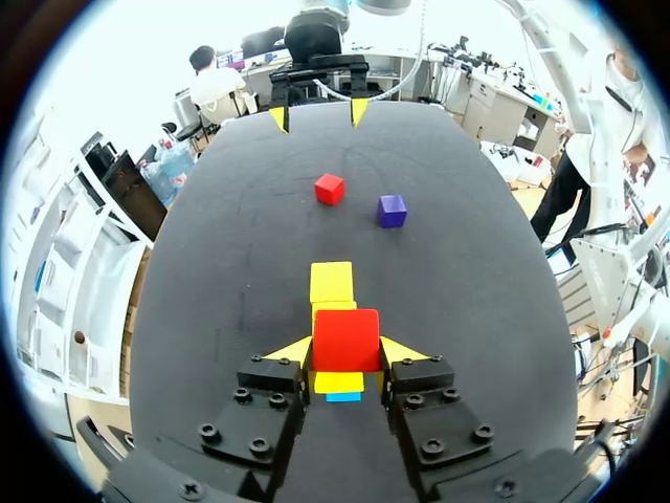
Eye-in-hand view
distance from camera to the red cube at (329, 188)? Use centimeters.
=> 29.3 centimeters from the camera.
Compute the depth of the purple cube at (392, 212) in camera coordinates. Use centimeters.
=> About 26.7 centimeters from the camera.
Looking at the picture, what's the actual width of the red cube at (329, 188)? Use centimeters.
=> I'd put it at 4.2 centimeters.
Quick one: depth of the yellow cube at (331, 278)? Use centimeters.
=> It's about 15.8 centimeters away.
